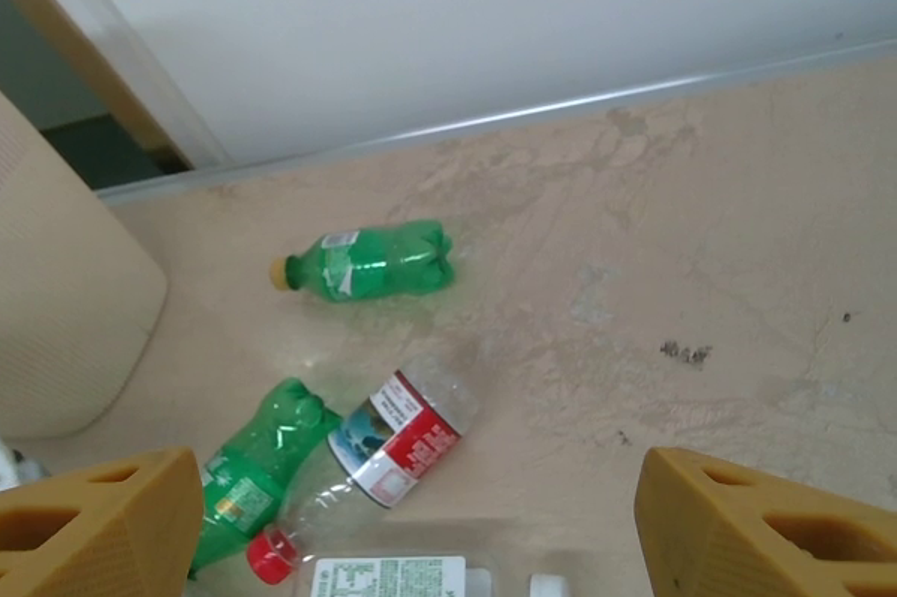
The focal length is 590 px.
Input: How far are the gripper fingertips from the red-labelled bottle at (396,437)?
Output: ~11.0 inches
Input: How far are the gripper fingertips from the green bottle at (261,470)?
Output: ~13.1 inches
